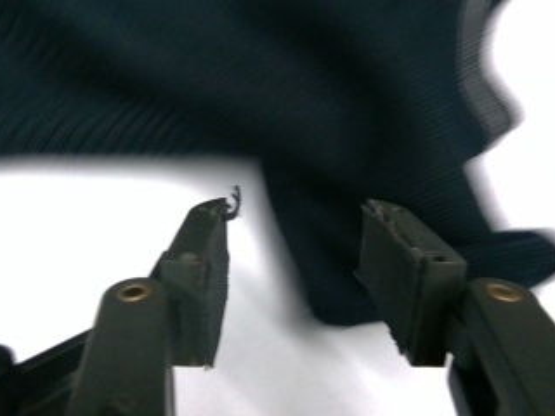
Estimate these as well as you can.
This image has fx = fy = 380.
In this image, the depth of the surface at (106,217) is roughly 14.0 cm.
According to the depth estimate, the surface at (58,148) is 12.8 cm from the camera.
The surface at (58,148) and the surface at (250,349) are 10.0 cm apart.
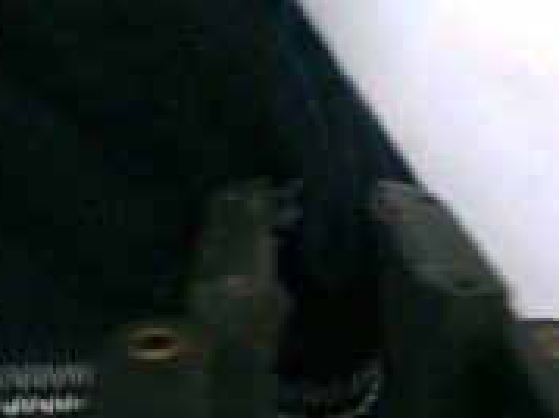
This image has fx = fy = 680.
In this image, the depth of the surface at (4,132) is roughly 9.4 cm.
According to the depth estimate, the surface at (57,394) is 8.9 cm from the camera.
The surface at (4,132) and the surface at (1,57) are 1.2 cm apart.
